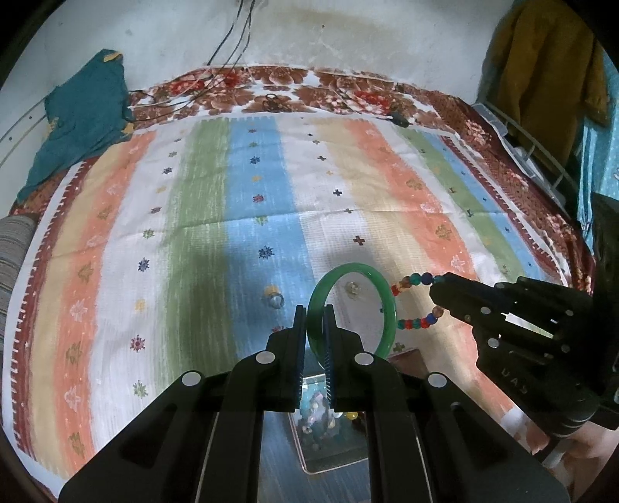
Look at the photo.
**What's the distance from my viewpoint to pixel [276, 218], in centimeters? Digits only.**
36.7

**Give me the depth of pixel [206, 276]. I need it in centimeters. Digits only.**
29.4

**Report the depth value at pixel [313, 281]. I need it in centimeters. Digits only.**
31.6

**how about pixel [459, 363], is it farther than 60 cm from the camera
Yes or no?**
No

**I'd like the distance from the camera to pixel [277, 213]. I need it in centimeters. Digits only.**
37.3

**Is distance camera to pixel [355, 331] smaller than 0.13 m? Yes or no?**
No

